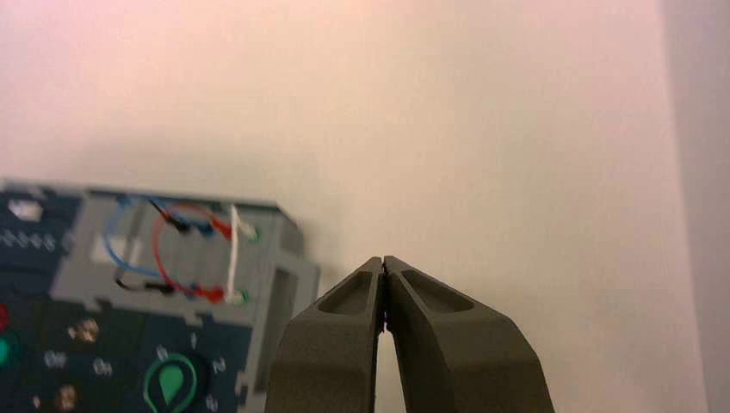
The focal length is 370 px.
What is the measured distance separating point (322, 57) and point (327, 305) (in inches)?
18.18

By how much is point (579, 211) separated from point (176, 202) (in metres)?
0.419

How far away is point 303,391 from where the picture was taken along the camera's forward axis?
0.226 ft

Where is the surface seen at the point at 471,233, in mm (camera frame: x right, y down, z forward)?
(119, 32, 402)

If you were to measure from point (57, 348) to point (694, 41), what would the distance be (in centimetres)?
73.6

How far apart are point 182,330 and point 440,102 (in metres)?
0.373

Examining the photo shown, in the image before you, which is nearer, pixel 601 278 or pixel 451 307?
pixel 451 307

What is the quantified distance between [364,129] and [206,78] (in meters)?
0.237

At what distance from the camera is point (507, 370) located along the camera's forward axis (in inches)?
2.74

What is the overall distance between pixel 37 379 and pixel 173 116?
0.322 meters

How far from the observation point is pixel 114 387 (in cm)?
30.4

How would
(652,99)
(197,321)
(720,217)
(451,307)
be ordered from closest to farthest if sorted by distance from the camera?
(451,307), (197,321), (720,217), (652,99)

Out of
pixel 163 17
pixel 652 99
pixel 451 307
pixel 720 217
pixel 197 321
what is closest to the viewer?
pixel 451 307

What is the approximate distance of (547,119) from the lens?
43.6 centimetres

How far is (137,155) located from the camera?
1.559ft

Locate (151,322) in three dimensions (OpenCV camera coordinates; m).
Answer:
(-0.184, 0.103, 0.317)

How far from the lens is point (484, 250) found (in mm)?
395

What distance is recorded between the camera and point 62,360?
0.315 meters

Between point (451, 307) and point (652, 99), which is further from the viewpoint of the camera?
point (652, 99)

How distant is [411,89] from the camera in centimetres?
46.6

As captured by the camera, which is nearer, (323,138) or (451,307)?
(451,307)

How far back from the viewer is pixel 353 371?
0.228ft

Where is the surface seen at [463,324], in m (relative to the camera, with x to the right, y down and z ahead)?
(0.022, 0.027, 0.081)
